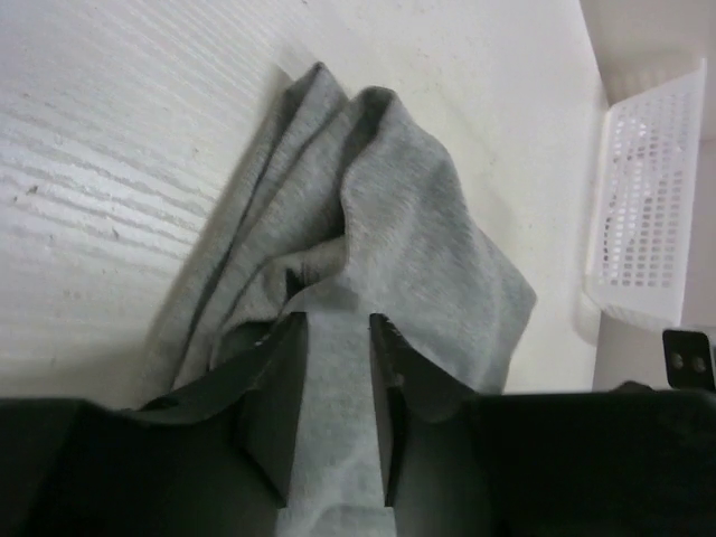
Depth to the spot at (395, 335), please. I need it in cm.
About 11.8 centimetres
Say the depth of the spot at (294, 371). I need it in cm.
About 12.2 centimetres
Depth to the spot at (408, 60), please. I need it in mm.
About 219 millimetres
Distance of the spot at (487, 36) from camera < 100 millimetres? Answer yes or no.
No
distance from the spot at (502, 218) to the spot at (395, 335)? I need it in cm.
About 24.5 centimetres
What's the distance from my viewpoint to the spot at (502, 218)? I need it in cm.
About 33.2 centimetres
